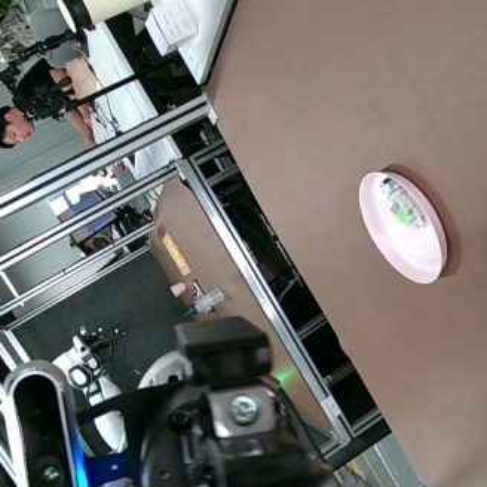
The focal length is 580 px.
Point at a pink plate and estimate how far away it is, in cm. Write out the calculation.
Location: (412, 242)
Endpoints: (370, 174), (438, 277)
Size in pixels = sqrt((438 - 370)**2 + (277 - 174)**2) = 123 px
Physical size ~ 18.1 cm
Depth = focal length * physical size / size in pixels = 580 * 18.1 / 123 = 85.3 cm
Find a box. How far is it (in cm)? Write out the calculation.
Location: (171, 25)
Endpoints: (150, 35), (190, 15)
Size in pixels = sqrt((190 - 150)**2 + (35 - 15)**2) = 45 px
Physical size ~ 9.7 cm
Depth = focal length * physical size / size in pixels = 580 * 9.7 / 45 = 125.0 cm
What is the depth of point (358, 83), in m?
0.78
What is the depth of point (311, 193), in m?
1.13
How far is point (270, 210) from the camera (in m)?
1.40
